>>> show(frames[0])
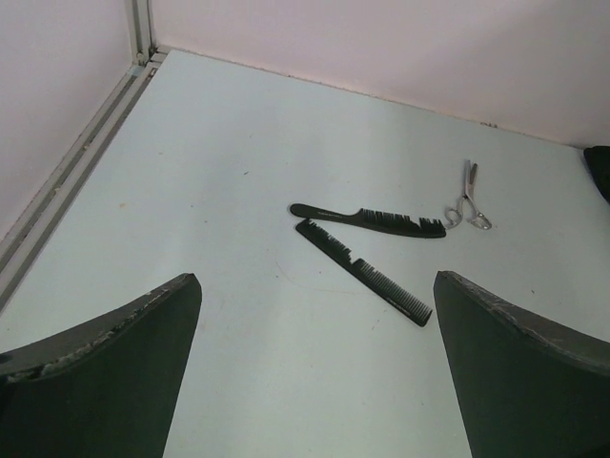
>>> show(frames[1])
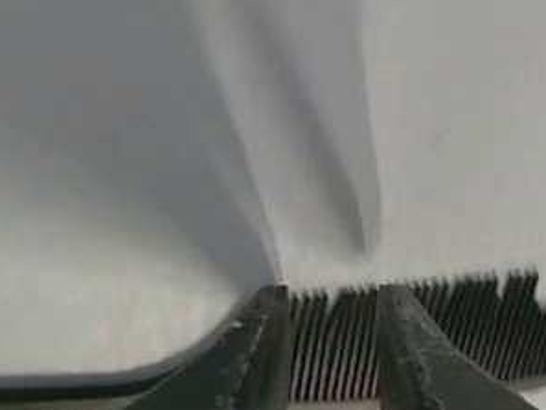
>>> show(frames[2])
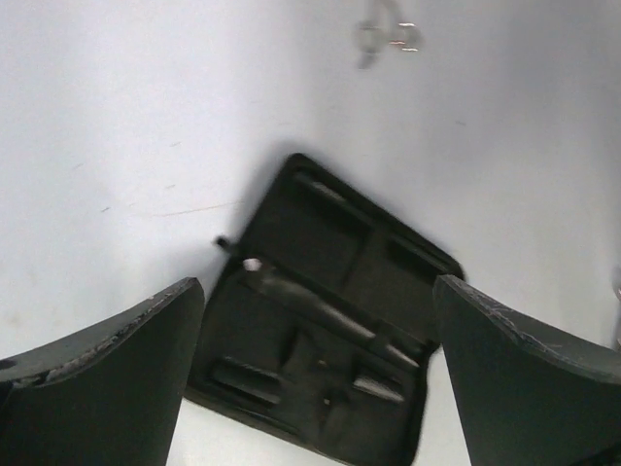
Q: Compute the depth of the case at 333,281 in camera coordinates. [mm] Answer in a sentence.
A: The depth is 366 mm.
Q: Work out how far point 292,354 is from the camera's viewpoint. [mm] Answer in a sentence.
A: That's 328 mm.
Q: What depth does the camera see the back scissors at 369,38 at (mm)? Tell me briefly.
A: Roughly 390 mm.
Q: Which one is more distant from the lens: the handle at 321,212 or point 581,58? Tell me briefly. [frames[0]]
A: Point 581,58, I'd say.
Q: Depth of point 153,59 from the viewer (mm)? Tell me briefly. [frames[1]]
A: Close to 120 mm.
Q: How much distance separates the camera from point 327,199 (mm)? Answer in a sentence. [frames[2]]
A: That's 362 mm.
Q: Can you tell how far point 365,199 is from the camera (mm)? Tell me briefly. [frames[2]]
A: Estimated at 375 mm.
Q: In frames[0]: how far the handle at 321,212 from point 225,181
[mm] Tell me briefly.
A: 126 mm or so.
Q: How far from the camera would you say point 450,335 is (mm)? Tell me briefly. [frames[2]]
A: Close to 130 mm.
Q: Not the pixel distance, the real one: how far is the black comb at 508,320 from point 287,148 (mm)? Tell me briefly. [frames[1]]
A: Approximately 73 mm.
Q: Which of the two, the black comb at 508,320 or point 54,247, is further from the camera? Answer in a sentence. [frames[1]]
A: The black comb at 508,320 is more distant.
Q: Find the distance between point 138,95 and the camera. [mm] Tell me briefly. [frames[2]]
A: Estimated at 317 mm.
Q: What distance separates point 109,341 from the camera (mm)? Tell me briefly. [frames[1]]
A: 146 mm from the camera.
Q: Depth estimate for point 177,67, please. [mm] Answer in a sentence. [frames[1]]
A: The camera is 121 mm from point 177,67.
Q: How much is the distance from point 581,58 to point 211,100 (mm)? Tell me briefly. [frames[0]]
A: About 592 mm, straight-line.
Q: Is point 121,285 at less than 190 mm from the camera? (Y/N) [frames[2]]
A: N
